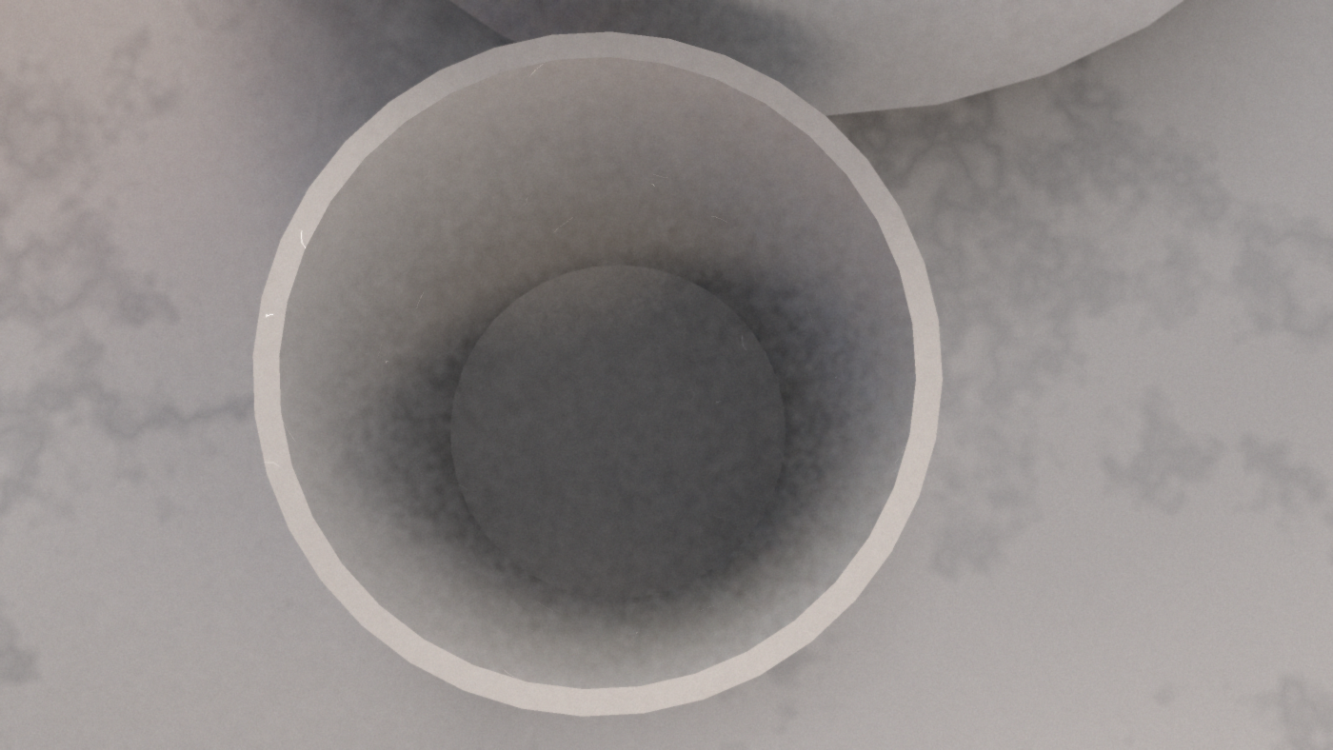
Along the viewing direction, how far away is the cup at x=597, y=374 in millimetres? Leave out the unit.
328
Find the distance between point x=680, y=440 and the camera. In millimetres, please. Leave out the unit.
326
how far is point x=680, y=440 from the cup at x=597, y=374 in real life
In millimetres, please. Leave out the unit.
15
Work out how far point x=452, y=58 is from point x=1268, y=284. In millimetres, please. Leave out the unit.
126
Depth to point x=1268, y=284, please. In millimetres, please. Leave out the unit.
332
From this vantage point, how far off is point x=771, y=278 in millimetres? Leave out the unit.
304
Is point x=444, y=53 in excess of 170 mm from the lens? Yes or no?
yes
